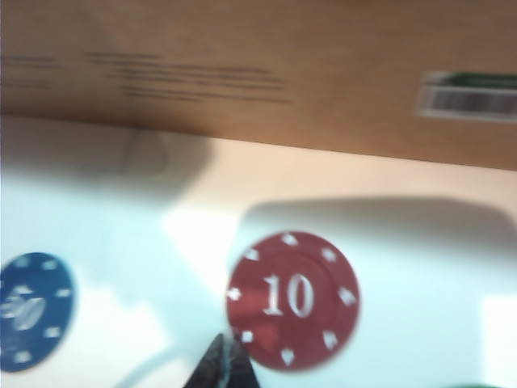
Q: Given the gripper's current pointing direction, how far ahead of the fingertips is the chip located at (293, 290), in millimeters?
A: 14
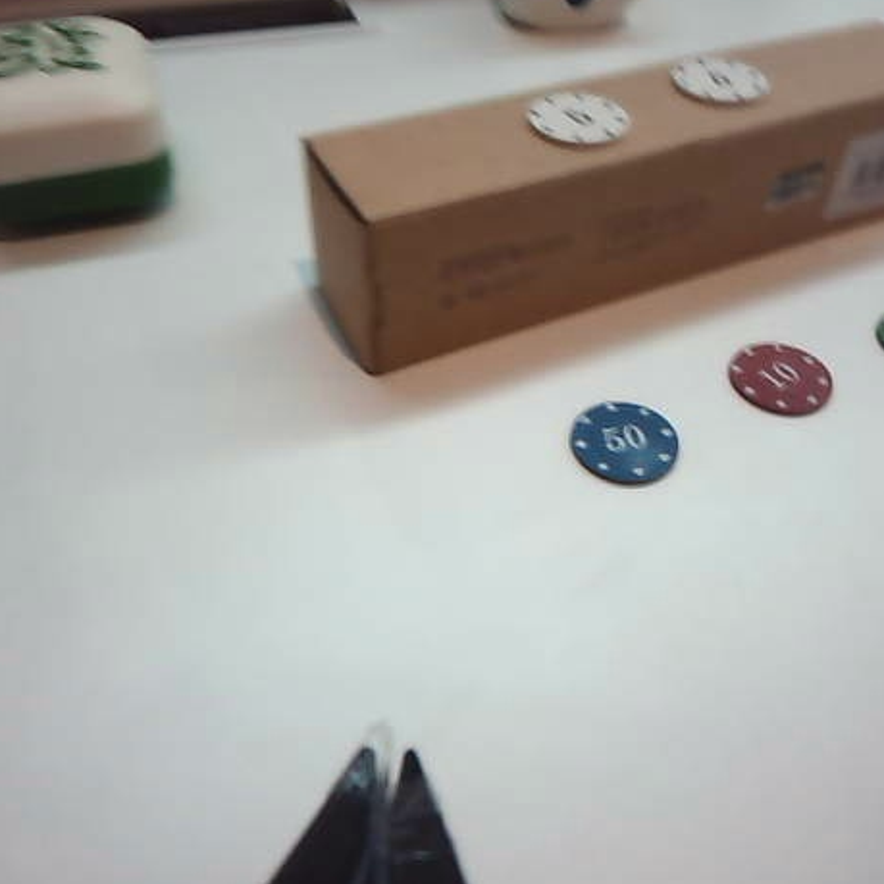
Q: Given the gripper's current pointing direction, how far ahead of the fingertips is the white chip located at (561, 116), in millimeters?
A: 286
